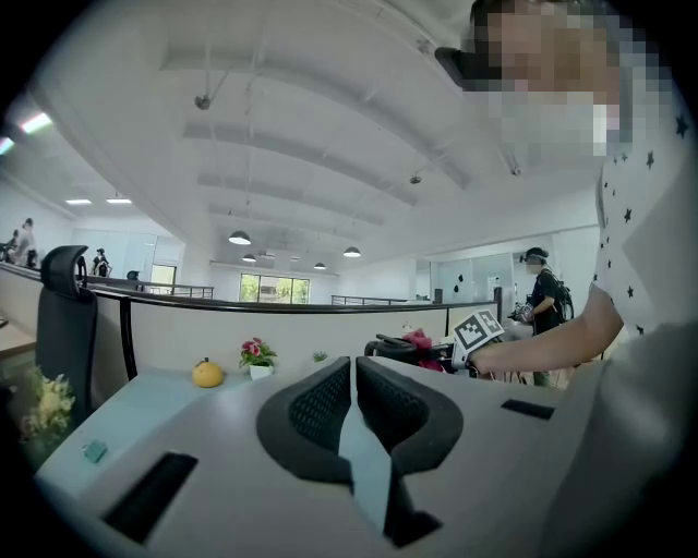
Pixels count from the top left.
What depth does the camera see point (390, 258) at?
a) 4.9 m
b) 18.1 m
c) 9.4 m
a)
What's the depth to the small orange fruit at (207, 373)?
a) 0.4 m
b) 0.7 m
a)
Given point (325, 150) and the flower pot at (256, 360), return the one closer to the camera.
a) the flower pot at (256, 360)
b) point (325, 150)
a)
